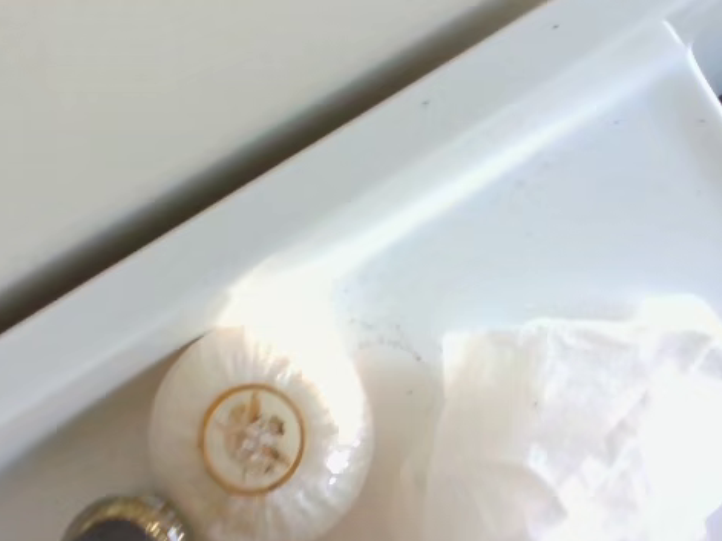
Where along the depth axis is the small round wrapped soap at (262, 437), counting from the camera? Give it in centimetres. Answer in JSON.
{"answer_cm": 24.7}
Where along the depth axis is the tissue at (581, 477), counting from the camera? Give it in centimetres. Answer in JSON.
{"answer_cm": 23.6}
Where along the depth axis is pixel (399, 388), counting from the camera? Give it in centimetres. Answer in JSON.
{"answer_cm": 27.6}
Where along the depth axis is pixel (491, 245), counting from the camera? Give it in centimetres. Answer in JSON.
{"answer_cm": 28.2}
